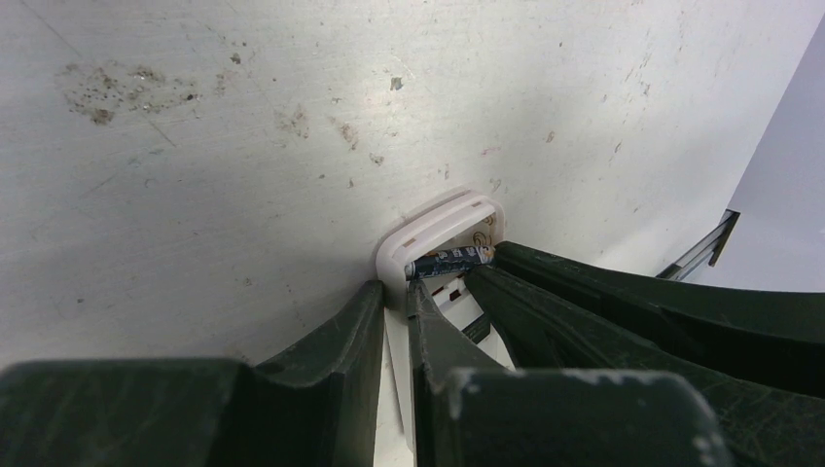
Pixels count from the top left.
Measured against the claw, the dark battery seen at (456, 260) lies right.
